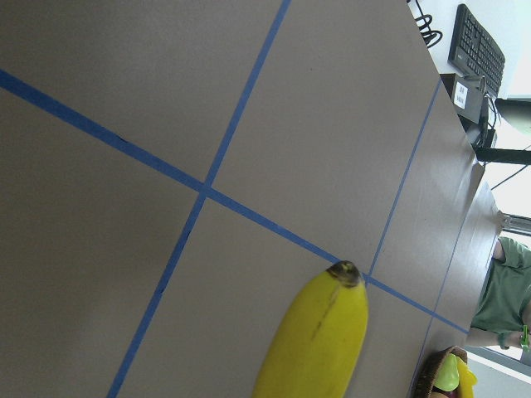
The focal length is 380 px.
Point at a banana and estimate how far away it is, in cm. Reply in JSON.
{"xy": [312, 356], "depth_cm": 17.1}
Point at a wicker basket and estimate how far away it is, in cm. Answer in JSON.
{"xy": [434, 362], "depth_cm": 95.7}
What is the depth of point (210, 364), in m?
0.419
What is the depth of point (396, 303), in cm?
76.0
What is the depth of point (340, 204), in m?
0.548
